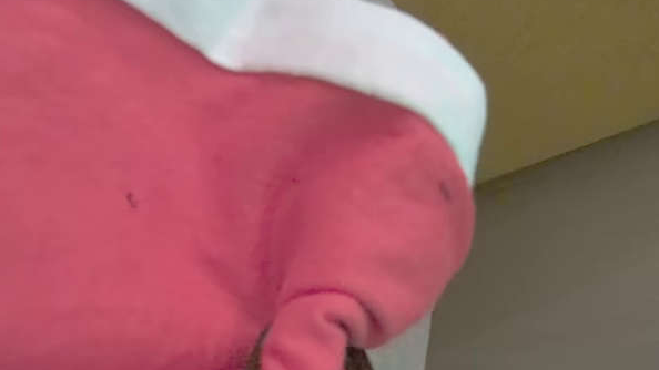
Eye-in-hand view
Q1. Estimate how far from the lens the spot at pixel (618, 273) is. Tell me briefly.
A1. 46.0cm.

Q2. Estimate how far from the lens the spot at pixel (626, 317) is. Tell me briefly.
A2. 44.0cm.

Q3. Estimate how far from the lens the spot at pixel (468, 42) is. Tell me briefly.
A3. 44.7cm.

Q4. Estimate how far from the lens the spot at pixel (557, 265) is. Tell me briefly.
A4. 50.2cm.

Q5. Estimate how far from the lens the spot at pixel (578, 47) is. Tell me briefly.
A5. 43.2cm.

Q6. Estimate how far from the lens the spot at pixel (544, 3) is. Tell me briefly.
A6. 41.2cm.

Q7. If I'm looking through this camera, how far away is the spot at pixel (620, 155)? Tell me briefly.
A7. Around 51.0cm.

